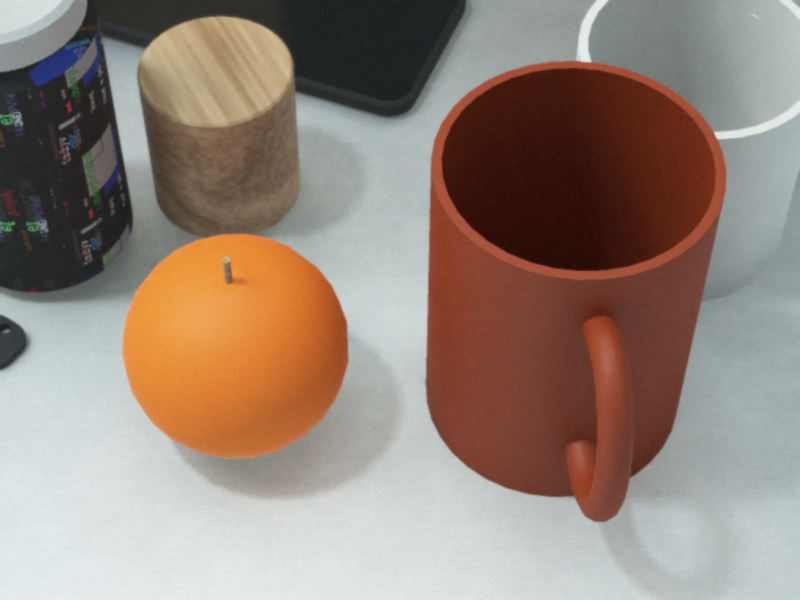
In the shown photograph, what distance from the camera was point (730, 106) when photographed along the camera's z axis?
25.16 inches

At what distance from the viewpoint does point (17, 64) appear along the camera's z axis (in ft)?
1.747

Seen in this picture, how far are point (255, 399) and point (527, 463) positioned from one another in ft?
0.290

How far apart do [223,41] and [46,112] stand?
85 mm

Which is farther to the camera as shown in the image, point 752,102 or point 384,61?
point 384,61

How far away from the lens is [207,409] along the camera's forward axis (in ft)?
1.754

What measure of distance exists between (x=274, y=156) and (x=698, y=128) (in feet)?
0.525

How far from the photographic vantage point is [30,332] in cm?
60.9

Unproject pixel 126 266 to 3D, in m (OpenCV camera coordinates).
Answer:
(-0.096, -0.012, 0.627)

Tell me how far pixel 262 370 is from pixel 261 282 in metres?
0.027

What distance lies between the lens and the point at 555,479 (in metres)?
0.561

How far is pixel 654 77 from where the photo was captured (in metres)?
0.637

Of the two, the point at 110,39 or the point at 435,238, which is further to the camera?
the point at 110,39

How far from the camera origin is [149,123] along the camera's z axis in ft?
1.982

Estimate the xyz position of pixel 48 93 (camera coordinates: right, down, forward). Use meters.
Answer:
(-0.107, -0.063, 0.544)

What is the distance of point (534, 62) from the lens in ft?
2.262

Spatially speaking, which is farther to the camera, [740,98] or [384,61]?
[384,61]
